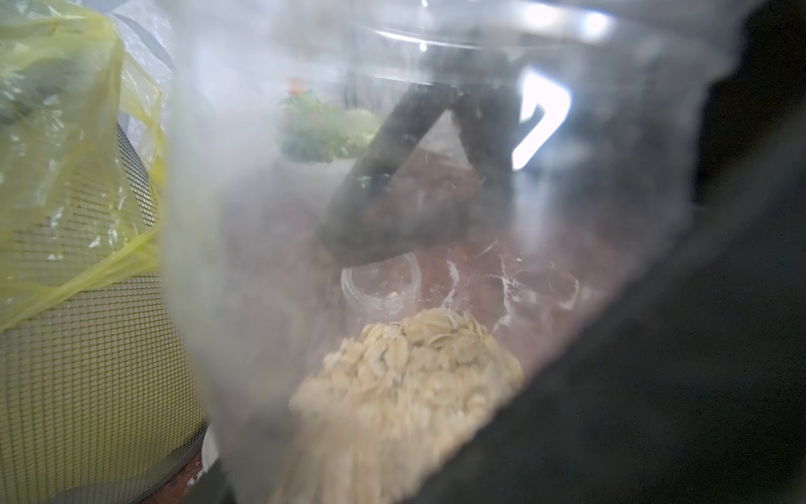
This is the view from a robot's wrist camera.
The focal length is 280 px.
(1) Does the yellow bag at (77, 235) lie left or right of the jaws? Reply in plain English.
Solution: Compared with the jaws, the yellow bag at (77, 235) is off to the left.
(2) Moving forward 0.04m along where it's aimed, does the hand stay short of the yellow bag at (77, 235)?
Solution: Yes.
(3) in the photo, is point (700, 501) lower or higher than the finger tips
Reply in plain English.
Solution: Point (700, 501) is lower in the photo.
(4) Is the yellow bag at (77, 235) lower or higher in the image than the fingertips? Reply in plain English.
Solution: In the image, the yellow bag at (77, 235) appears higher than the fingertips.
